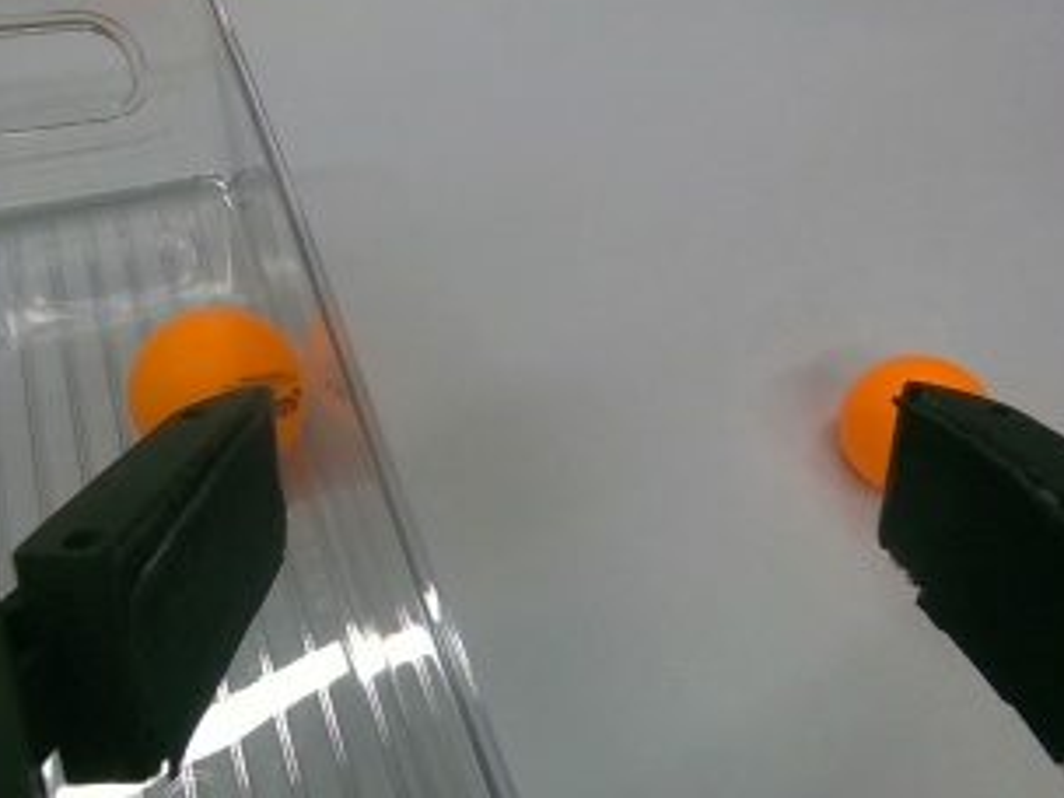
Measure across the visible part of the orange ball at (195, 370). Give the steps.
Real size ≈ 4.0 cm
Endpoints: (132, 366), (303, 379)
Apparent size = √((303 − 132)² + (379 − 366)²) = 171 px
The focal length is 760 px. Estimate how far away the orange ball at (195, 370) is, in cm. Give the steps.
Distance from the camera = focal length × real size ÷ apparent size = 760 × 4.0 ÷ 171 = 17.8 cm
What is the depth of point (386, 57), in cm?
29.0
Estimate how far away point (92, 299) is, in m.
0.216
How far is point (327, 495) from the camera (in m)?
0.198
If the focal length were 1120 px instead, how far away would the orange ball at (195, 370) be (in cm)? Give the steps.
Distance from the camera = focal length × real size ÷ apparent size = 1120 × 4.0 ÷ 171 = 26.2 cm
